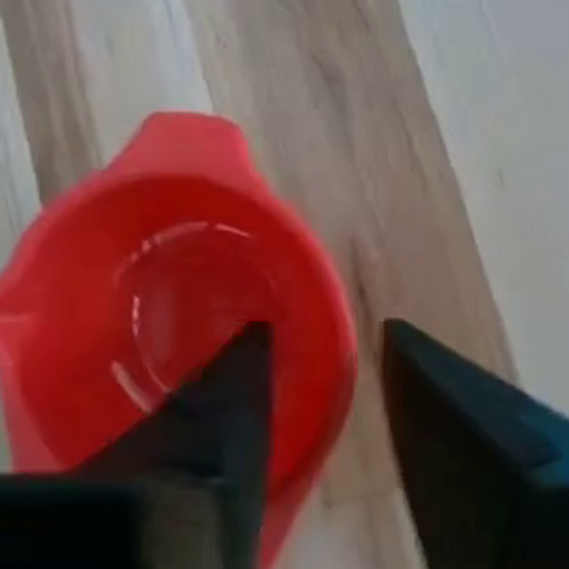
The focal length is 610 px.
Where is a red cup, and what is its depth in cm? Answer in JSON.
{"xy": [169, 256], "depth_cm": 12.1}
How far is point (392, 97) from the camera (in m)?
0.13
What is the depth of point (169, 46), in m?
0.14
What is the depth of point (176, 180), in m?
0.10
